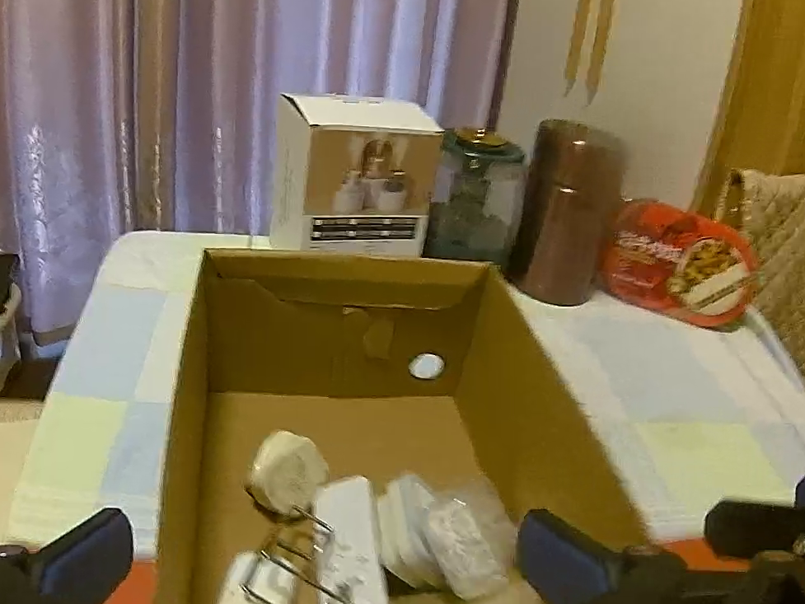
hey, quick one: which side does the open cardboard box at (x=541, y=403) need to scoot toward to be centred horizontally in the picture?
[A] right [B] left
B
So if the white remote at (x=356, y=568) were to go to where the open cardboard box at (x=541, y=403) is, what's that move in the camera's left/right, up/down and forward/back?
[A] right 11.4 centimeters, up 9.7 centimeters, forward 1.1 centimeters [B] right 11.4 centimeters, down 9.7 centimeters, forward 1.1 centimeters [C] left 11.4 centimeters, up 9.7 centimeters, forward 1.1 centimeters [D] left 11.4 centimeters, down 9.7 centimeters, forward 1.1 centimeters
A
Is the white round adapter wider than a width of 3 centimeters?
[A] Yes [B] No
A
